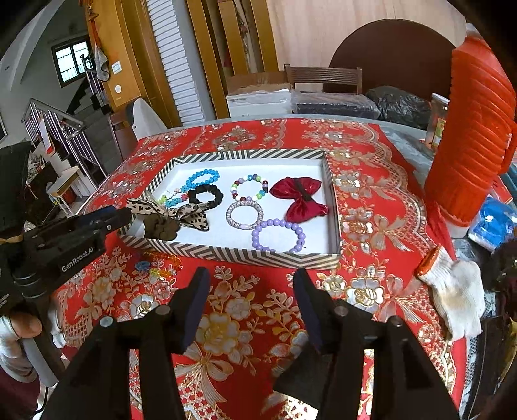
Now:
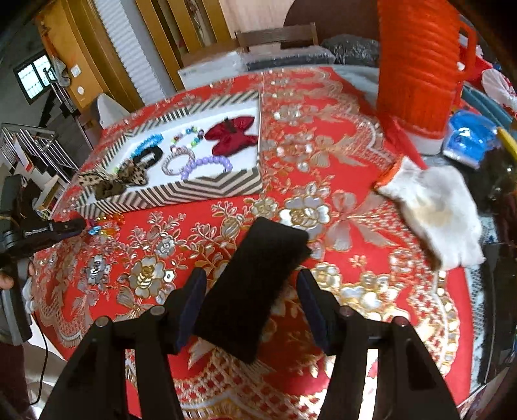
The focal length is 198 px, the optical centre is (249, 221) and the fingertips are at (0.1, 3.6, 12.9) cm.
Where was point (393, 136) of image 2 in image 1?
[434, 222]
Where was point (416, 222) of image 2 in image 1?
[441, 305]
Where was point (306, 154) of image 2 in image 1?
[367, 234]
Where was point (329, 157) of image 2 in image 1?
[385, 240]
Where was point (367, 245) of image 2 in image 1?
[406, 322]
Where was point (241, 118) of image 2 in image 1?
[310, 181]
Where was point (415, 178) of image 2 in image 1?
[447, 269]
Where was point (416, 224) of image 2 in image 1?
[441, 306]
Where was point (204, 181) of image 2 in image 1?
[290, 256]
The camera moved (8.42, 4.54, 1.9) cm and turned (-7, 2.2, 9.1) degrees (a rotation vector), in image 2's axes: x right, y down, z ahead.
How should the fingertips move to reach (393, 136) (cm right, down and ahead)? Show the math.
Same point in image 1: (434, 222)
Lens distortion: too large to triangulate
Depth ≈ 19.8 cm
Right of the camera ≈ 19.4 cm
Down from the camera ≈ -11.5 cm
From the fingertips = (right, down, depth) - fingertips = (19.4, -11.5, 19.8) - (0.1, 3.6, 12.9) = (19.3, -15.1, 6.9) cm
Would closing now pinch that exact spot? no
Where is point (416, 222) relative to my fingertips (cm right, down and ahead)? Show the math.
Same point in image 1: (441, 305)
Lens distortion: too large to triangulate
Depth ≈ 13.2 cm
Right of the camera ≈ 15.2 cm
Down from the camera ≈ 0.1 cm
From the fingertips = (right, down, depth) - fingertips = (15.2, 0.1, 13.2) - (0.1, 3.6, 12.9) = (15.1, -3.5, 0.3) cm
Would closing now pinch that exact spot? no
